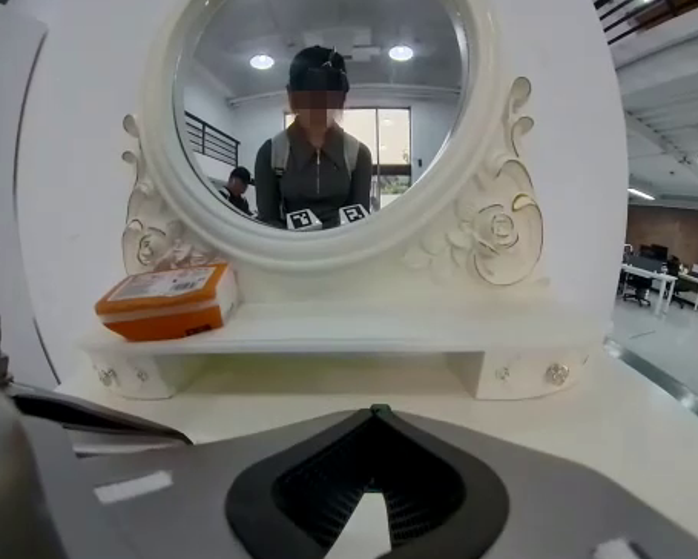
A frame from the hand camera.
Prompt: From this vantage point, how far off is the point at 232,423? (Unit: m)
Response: 0.218 m.

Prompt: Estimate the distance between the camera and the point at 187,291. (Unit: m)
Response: 0.234 m.

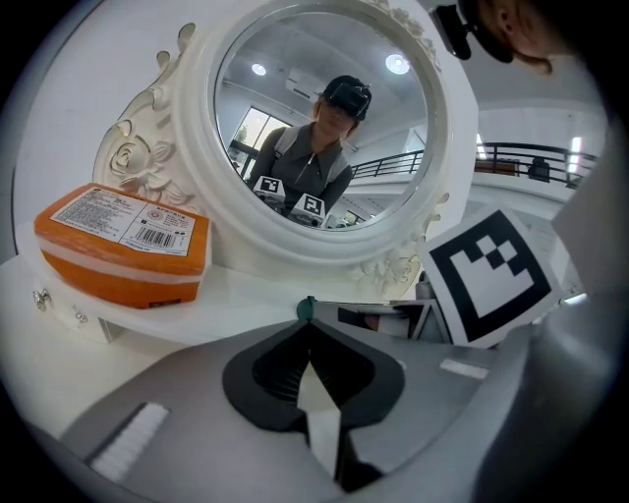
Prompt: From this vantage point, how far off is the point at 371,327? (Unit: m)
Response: 0.097 m.

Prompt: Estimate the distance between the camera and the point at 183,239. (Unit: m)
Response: 0.105 m.

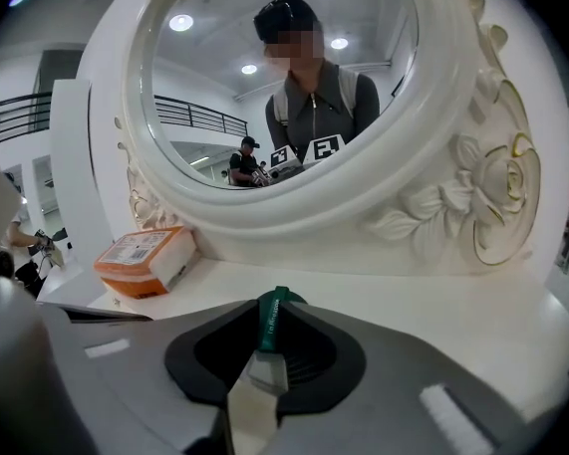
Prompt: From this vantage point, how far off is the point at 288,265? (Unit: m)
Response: 0.169 m.

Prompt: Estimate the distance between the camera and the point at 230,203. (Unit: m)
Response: 0.147 m.

